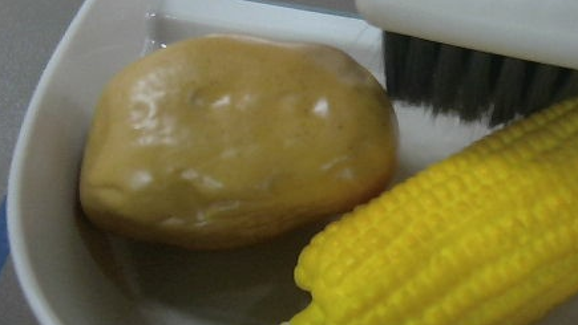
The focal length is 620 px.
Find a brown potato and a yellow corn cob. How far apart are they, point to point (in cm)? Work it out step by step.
Brown potato: at (229, 141), depth ≈ 16.4 cm
Yellow corn cob: at (463, 254), depth ≈ 14.9 cm
Gap in the image plane ≈ 6.6 cm
Depth gap = 16.4 - 14.9 = 1.5 cm
Total distance = √(gap in the image plane² + depth gap²) = √(6.6² + 1.5²) = 6.8 cm
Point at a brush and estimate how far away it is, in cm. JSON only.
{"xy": [509, 15], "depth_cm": 13.4}
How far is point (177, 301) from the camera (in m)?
0.190
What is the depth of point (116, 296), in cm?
18.3
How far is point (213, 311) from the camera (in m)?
0.189
